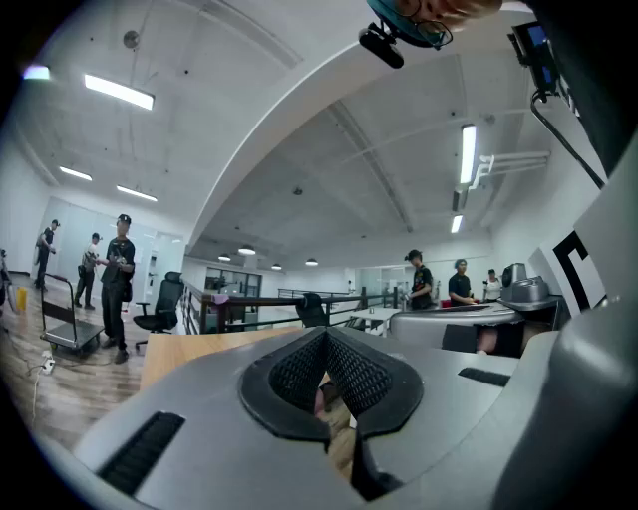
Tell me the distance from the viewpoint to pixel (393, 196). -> 3.40 m
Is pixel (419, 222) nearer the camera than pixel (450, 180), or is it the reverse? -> Pixel (450, 180)
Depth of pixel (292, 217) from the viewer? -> 4.73 m
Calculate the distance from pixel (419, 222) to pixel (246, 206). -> 5.53 m
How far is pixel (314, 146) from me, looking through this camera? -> 2.29 m
